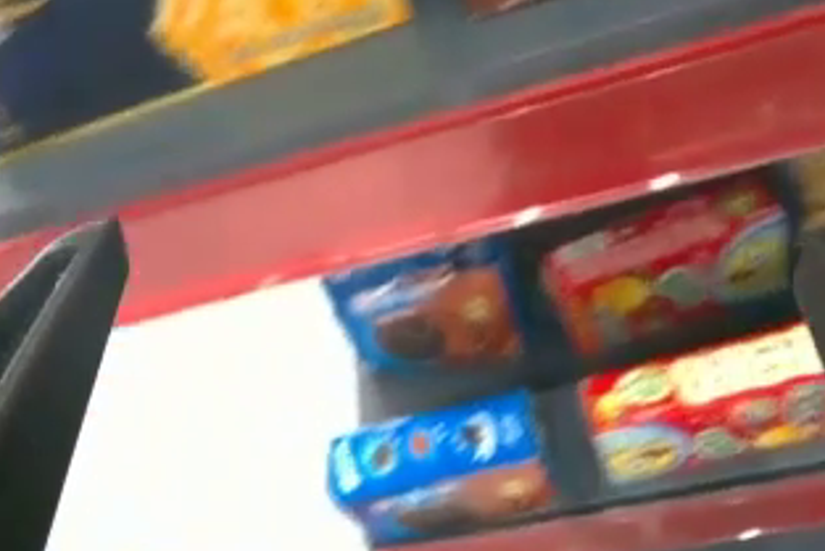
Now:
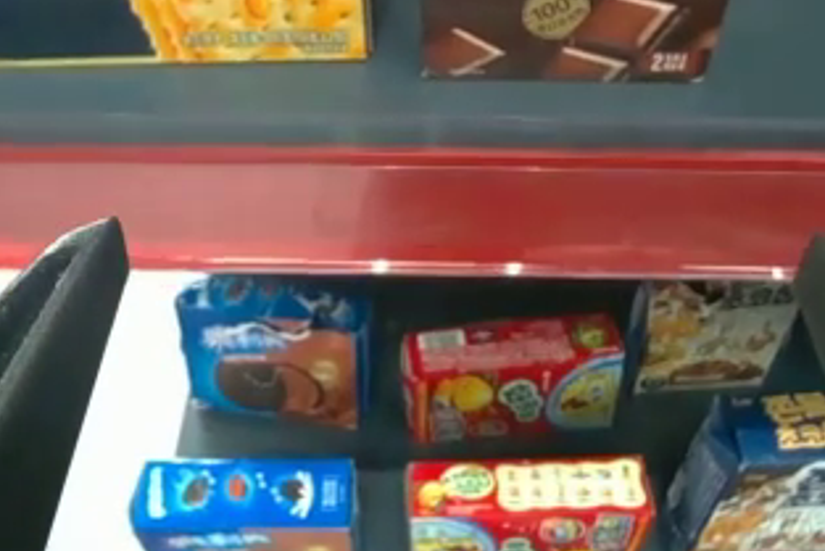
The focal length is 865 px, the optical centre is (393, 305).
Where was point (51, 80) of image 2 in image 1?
[121, 136]
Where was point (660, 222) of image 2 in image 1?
[764, 100]
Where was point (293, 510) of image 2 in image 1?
[478, 453]
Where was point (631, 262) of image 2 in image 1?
[743, 150]
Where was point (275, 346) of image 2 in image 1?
[421, 297]
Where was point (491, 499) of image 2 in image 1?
[672, 397]
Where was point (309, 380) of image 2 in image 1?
[463, 322]
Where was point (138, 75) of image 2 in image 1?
[195, 105]
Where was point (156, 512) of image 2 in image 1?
[351, 483]
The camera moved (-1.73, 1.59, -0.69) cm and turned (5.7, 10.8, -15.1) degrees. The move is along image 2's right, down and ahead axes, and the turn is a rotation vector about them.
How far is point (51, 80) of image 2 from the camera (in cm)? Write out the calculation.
In image 1: (121, 136)
Lens distortion: small
Corrected for the turn = (121, 136) rotated by (-5.7, -10.8, 15.1) degrees = (-15, 123)
Parallax in x = -15 - 51 = -66 px
Pixels from centre = -15 - 393 = -408 px
Depth = (focal length * move right - pixels from centre * move ahead) / parallax = (865 * (-1.73) - (-408) * (-0.69)) / (-66) = (-1496.45 - 281.52) / (-66) = -1777.97 / (-66) = 26.9 cm
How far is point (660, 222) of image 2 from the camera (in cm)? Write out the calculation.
In image 1: (764, 100)
Lens distortion: small
Corrected for the turn = (764, 100) rotated by (-5.7, -10.8, 15.1) degrees = (607, 273)
Parallax in x = 607 - 660 = -53 px
Pixels from centre = 607 - 393 = 214 px
Depth = (focal length * move right - pixels from centre * move ahead) / parallax = (865 * (-1.73) - 214 * (-0.69)) / (-53) = (-1496.45 - (-147.66)) / (-53) = -1348.79 / (-53) = 25.4 cm
